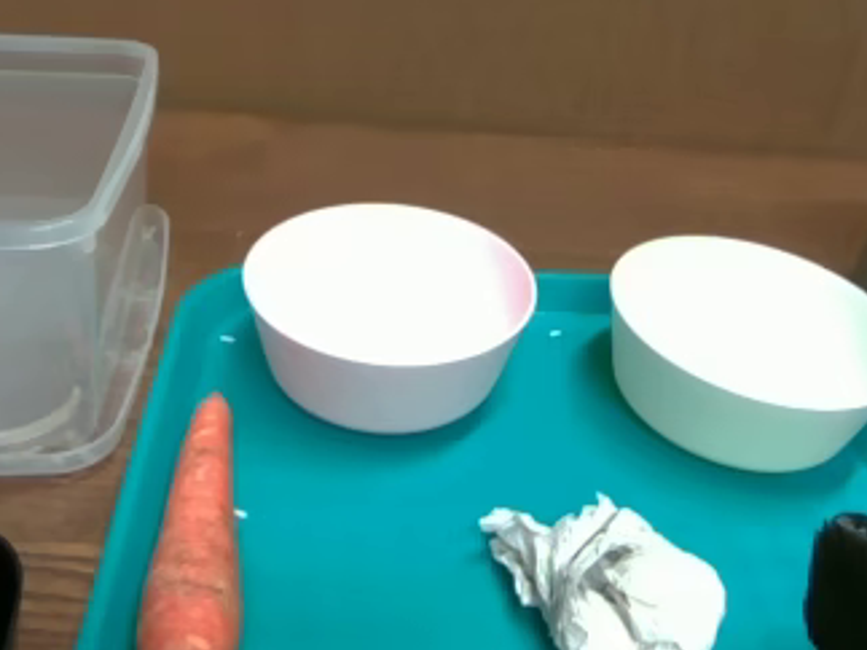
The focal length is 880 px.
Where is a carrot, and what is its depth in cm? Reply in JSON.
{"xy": [186, 543], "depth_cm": 26.0}
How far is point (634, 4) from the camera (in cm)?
57.8
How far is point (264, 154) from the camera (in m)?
0.562
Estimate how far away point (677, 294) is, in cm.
39.0
